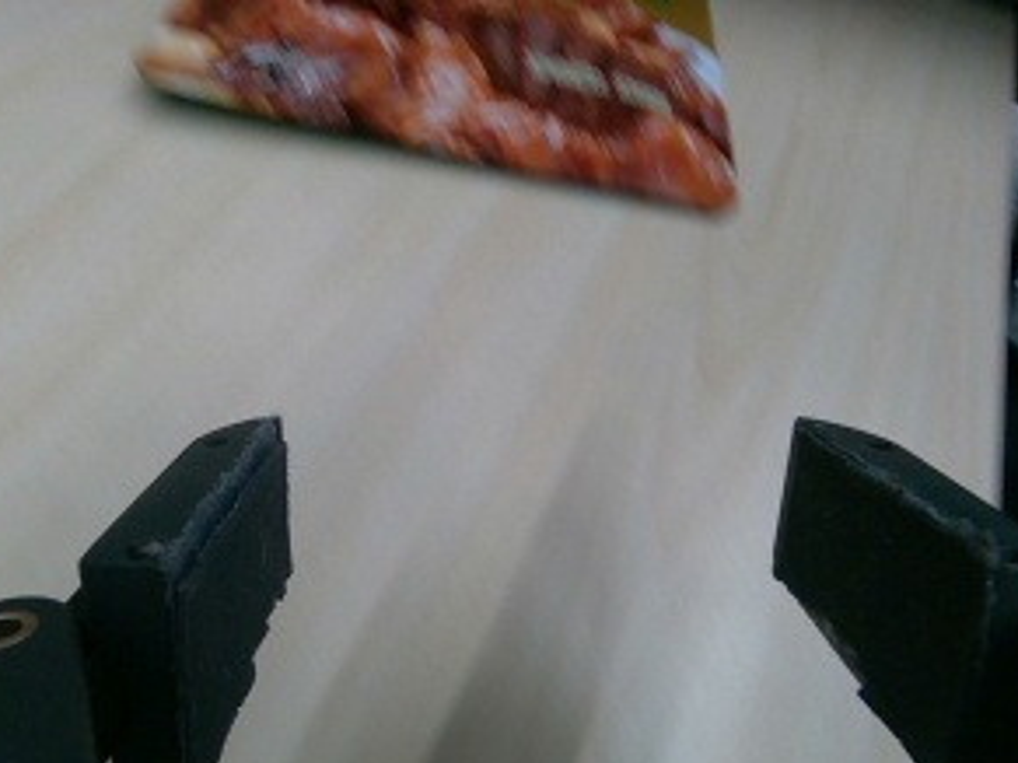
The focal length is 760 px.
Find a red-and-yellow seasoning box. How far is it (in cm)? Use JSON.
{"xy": [554, 89], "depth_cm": 20.6}
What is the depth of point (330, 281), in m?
0.174
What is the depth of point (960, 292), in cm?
20.8
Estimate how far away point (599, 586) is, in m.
0.147
